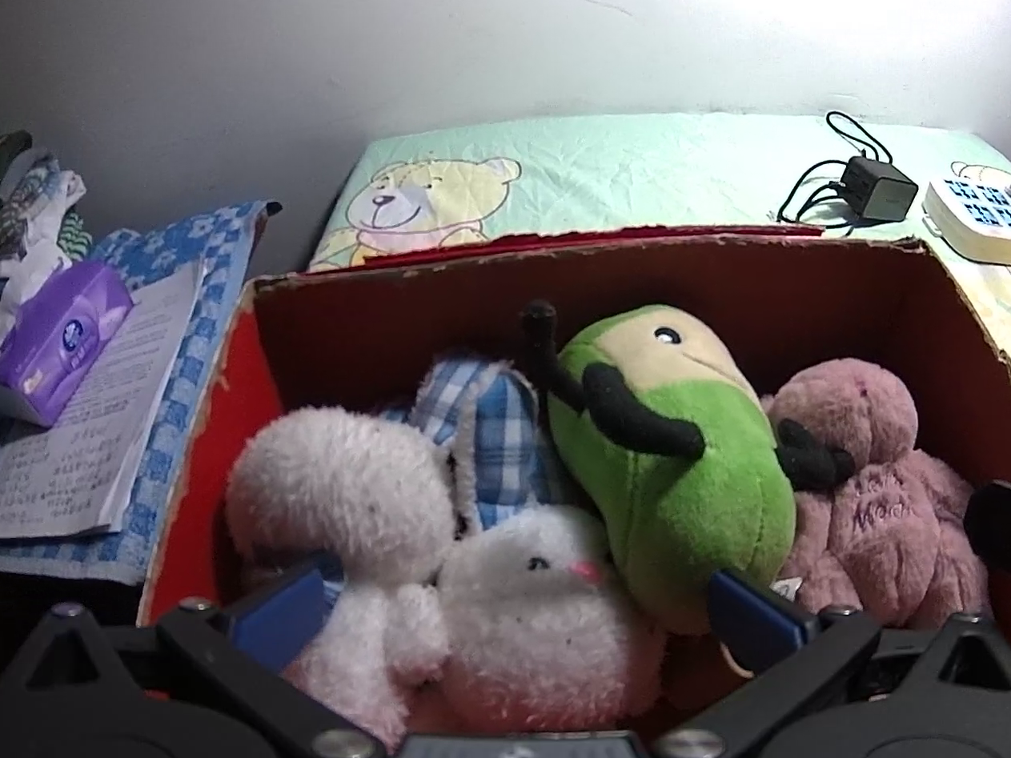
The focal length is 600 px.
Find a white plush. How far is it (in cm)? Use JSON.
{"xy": [549, 643], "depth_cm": 15.1}
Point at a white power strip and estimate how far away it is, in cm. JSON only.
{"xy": [989, 225], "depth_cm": 36.6}
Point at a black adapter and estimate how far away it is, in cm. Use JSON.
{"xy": [878, 192], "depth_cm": 38.9}
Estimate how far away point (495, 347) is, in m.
0.245
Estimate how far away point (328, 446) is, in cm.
16.7
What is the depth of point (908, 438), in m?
0.191
